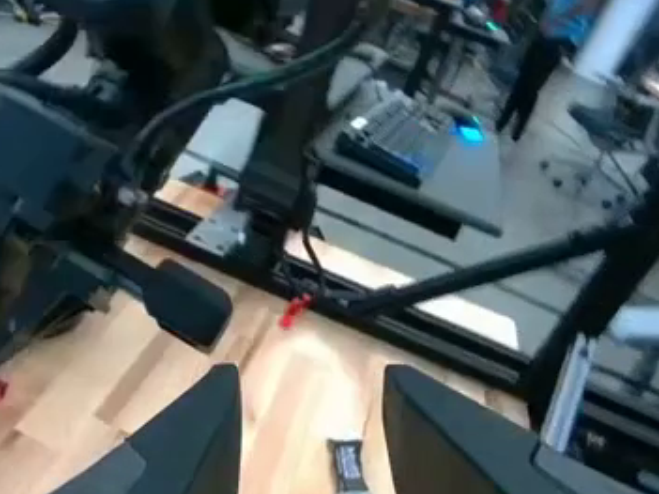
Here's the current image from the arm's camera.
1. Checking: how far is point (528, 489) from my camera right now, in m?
0.065 metres.
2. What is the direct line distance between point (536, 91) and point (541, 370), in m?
4.657 metres.
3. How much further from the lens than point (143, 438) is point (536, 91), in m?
4.898 metres.
